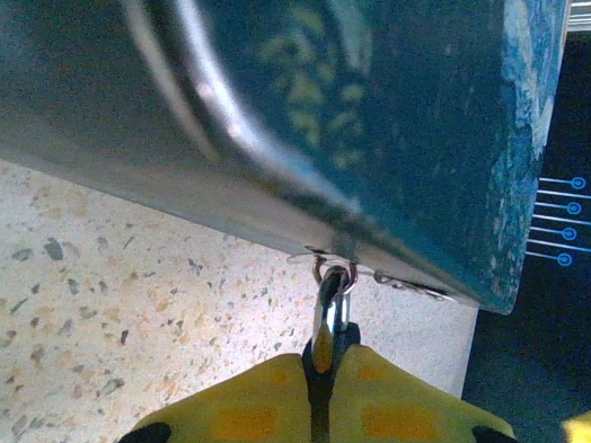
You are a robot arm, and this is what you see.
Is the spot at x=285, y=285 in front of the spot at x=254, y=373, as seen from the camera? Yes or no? no
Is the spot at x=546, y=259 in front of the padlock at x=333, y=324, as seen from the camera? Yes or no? no
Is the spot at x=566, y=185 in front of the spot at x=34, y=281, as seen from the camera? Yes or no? no
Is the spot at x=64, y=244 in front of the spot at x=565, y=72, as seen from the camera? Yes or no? yes
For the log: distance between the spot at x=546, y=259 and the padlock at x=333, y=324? 62.4 cm
